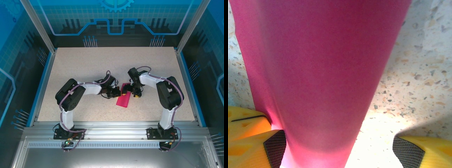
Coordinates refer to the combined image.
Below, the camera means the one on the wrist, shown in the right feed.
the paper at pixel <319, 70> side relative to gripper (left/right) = Left
